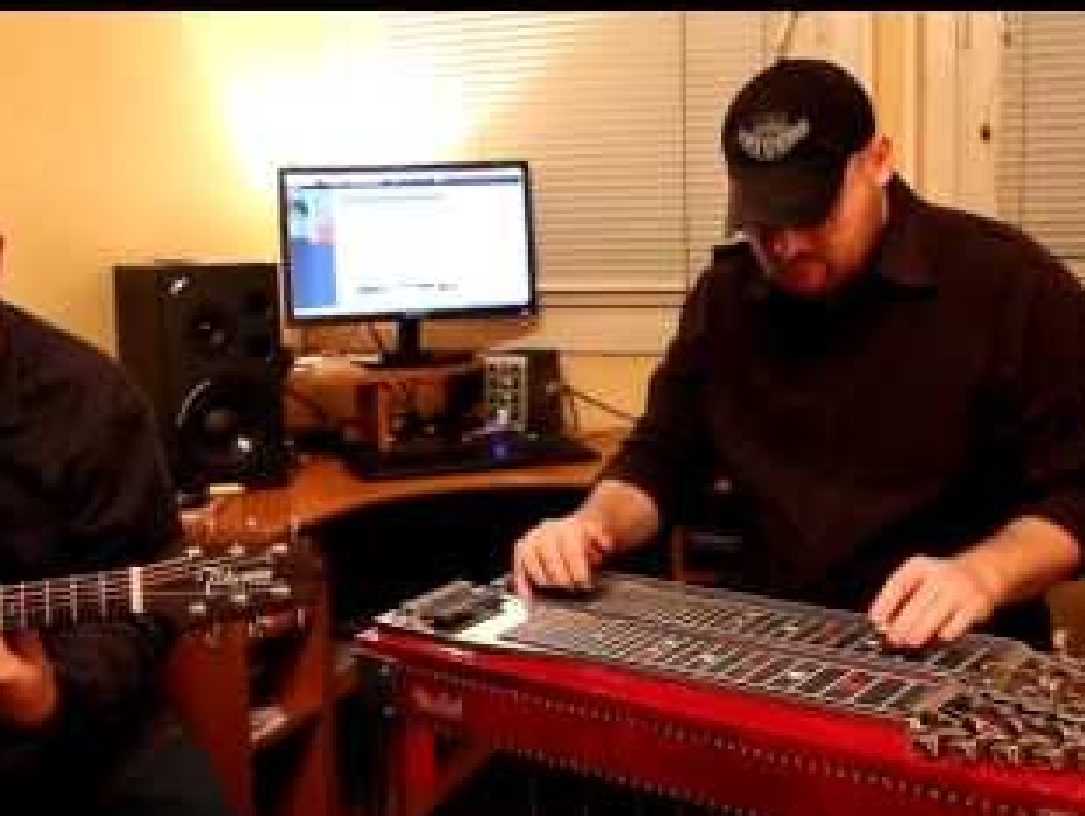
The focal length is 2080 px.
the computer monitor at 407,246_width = 42 cm
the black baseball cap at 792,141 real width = 15 cm
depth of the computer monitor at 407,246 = 356 cm
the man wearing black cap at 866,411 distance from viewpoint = 250 cm
